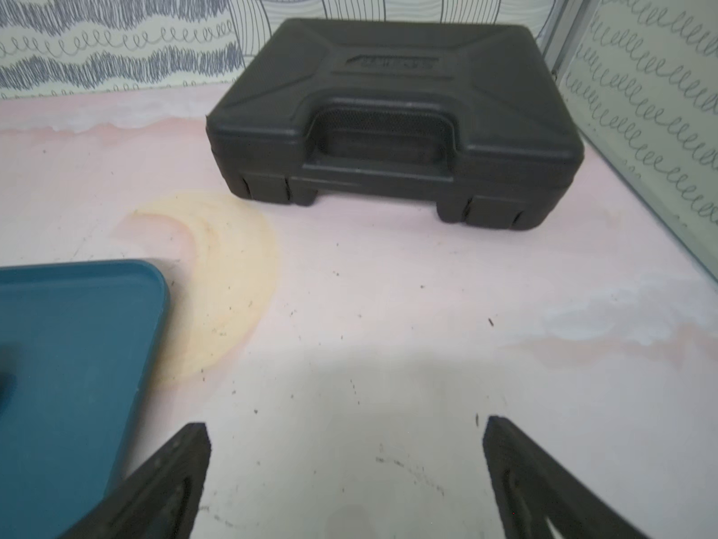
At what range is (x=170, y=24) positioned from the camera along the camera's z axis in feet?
1.093

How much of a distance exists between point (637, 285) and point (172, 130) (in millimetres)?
405

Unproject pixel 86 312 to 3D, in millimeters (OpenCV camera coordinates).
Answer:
(-166, 24, 174)

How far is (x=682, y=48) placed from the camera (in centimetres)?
28.2

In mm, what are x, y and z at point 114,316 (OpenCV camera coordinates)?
(-147, 26, 173)

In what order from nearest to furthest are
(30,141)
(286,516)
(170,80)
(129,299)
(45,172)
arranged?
1. (286,516)
2. (129,299)
3. (45,172)
4. (30,141)
5. (170,80)

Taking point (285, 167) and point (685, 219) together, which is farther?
point (685, 219)

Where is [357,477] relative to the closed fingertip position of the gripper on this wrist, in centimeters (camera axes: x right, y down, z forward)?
(0.4, 3.6, 3.9)

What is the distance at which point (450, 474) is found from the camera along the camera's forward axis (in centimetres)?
13.7

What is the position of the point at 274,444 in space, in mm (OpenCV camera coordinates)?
(-40, 76, 141)

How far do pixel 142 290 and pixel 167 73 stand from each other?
325 millimetres

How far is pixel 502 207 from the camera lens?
0.667 ft

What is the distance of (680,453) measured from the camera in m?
0.145

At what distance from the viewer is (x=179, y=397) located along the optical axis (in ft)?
0.495

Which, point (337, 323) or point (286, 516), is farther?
point (337, 323)

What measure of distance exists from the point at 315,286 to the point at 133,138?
260mm

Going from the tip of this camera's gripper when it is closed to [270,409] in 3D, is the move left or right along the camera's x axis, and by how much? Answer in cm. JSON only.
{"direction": "left", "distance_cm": 4.0}

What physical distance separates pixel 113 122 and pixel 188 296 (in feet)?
0.841

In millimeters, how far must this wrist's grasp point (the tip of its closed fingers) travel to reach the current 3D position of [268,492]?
64

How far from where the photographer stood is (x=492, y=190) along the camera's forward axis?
0.636 ft

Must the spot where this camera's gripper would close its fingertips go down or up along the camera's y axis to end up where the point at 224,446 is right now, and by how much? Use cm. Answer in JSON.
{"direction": "down", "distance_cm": 2.8}

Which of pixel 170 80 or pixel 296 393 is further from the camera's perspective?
pixel 170 80

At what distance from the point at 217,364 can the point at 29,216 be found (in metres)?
0.213

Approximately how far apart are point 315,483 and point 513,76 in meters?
0.269

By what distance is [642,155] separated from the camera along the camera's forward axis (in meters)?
0.325

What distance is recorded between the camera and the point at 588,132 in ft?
1.269

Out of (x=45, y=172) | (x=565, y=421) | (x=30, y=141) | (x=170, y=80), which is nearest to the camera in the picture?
(x=565, y=421)
